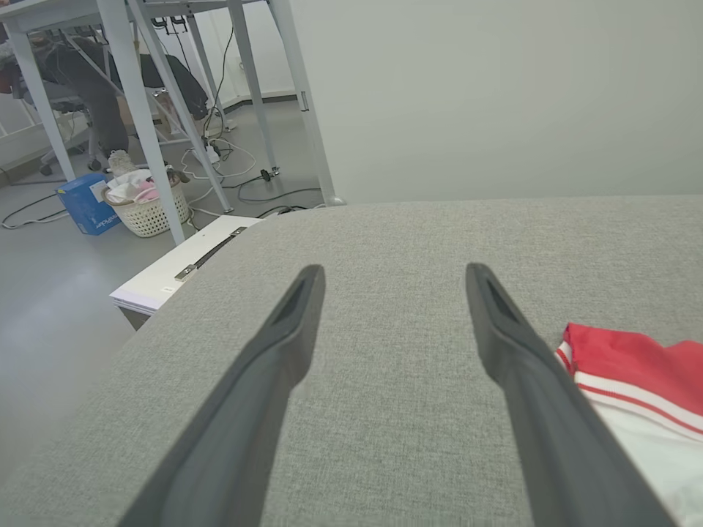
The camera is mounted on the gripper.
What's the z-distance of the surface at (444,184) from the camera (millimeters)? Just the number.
653
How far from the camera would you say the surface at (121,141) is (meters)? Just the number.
2.02
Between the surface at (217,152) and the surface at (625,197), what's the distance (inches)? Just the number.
79
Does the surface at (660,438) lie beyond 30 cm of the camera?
no
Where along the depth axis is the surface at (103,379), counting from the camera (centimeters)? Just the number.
31
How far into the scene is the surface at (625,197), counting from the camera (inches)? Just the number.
14
